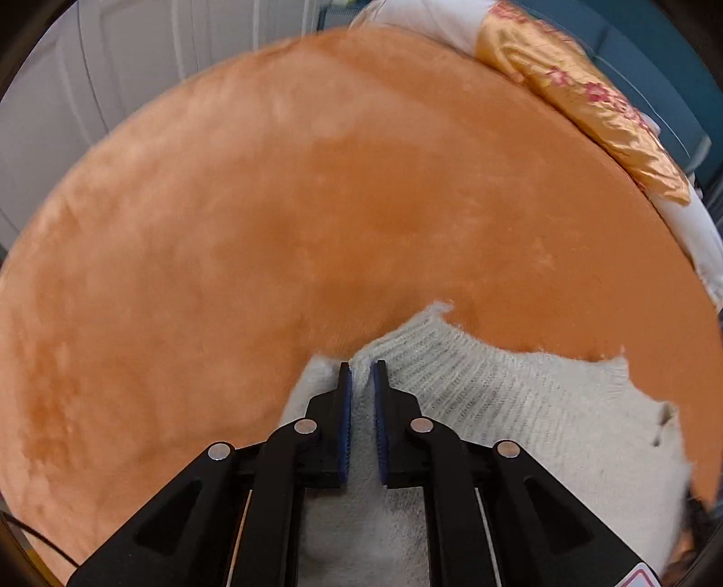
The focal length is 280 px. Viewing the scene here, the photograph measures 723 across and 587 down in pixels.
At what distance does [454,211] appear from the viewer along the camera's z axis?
17.2 cm

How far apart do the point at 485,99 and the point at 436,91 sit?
0.343ft

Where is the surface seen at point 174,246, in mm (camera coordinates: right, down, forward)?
(-98, -26, 122)

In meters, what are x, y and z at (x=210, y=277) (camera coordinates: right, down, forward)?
(-0.071, -0.008, 0.119)

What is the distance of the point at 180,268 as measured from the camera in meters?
0.12

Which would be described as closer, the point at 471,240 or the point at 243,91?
the point at 471,240

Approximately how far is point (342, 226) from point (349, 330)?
0.190 feet

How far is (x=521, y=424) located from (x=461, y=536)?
9.5cm

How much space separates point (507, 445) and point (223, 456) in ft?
0.27

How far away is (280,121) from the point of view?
0.605ft

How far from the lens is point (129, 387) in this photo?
0.287 ft

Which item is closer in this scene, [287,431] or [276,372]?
[287,431]

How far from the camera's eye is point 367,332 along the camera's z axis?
124 mm

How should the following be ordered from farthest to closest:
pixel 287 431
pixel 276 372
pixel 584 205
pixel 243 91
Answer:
pixel 584 205 → pixel 243 91 → pixel 276 372 → pixel 287 431

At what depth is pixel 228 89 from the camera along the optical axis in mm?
203

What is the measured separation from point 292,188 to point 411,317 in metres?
0.10

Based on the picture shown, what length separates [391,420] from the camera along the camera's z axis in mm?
81

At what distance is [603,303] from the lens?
17.2cm

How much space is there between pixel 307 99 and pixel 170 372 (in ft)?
0.79

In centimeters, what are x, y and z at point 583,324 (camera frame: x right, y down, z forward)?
(16.0, 2.0, 15.5)

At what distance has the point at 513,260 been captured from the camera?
0.541 feet

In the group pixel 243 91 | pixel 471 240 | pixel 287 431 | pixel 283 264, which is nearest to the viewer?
pixel 287 431

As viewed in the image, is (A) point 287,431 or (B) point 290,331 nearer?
(A) point 287,431
